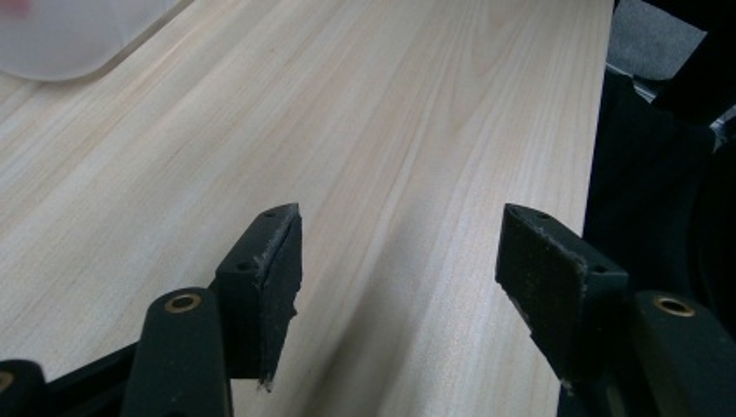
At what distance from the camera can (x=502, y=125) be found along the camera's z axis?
181 millimetres

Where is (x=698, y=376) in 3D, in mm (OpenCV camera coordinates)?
(42, 21, 48)

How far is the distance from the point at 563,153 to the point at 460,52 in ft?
0.24

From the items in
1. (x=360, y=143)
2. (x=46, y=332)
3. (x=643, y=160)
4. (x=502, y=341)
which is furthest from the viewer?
(x=643, y=160)

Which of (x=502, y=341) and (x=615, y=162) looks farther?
(x=615, y=162)

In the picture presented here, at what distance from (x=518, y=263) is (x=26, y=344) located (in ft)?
0.45

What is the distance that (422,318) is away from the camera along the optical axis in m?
0.13

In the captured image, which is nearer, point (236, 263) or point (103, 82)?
point (236, 263)

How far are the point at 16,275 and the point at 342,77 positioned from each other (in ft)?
0.46

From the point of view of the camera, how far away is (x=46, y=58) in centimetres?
12.7

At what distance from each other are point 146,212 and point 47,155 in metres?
0.04

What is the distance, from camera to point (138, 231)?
127mm

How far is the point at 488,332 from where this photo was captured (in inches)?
5.41

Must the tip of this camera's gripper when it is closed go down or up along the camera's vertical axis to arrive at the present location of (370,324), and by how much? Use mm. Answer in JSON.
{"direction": "down", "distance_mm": 32}

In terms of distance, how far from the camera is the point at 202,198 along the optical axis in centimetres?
13.6

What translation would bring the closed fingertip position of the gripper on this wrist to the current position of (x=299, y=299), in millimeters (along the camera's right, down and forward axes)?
(-33, 24, 15)

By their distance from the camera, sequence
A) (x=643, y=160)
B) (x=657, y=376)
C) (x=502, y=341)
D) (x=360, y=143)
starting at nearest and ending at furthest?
(x=657, y=376) < (x=502, y=341) < (x=360, y=143) < (x=643, y=160)

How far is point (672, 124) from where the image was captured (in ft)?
1.02

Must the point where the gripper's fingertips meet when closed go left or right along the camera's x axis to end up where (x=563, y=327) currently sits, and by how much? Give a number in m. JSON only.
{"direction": "right", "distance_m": 0.027}

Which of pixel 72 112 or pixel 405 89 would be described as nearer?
pixel 72 112

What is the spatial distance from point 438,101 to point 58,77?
15.2 centimetres

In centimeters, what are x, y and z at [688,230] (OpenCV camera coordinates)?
(21.2, 1.4, 24.8)

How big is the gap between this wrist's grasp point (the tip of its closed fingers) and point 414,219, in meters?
0.04

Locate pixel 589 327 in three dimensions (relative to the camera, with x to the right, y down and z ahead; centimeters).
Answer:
(3.9, 2.1, 6.7)

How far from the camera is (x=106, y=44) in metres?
0.14

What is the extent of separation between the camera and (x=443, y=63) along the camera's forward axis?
19.1 centimetres

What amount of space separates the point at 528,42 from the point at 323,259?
0.568 feet
